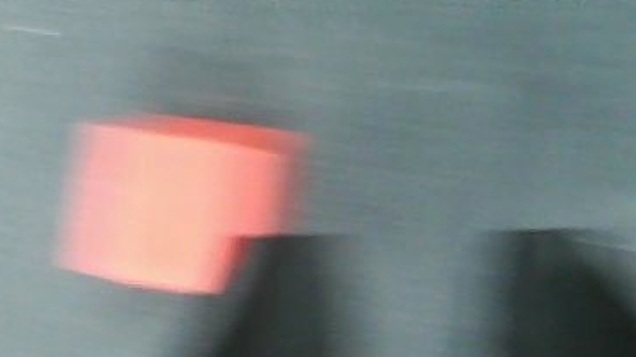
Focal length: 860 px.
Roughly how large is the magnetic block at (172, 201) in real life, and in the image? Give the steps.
Physical span ≈ 5.8 cm
Edge pixels: (68, 186), (286, 218)
Apparent span = √((286 − 68)² + (218 − 186)²) = 220 px
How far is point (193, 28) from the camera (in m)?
0.22
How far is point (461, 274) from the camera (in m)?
0.22
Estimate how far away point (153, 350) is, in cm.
22.6
